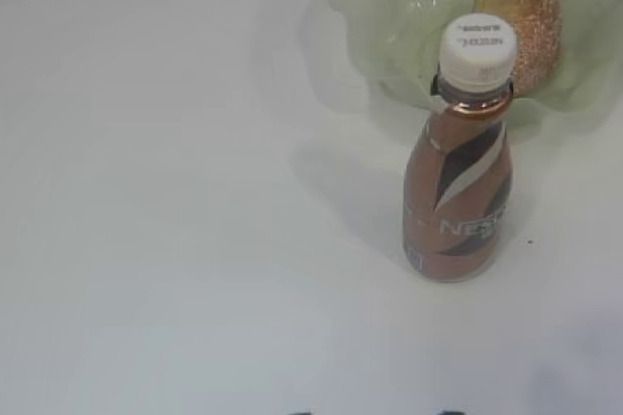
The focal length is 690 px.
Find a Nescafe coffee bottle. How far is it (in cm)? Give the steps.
Position in the image: (460, 163)
Opposite edges: (421, 137), (509, 158)
Span in the image = √((509 - 421)² + (158 - 137)²) = 90 px
Actual span ≈ 4.5 cm
Distance from the camera = focal length × actual span / span in the image = 690 × 4.5 / 90 = 34.5 cm
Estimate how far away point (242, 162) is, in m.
0.48
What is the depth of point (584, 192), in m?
0.46
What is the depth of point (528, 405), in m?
0.38
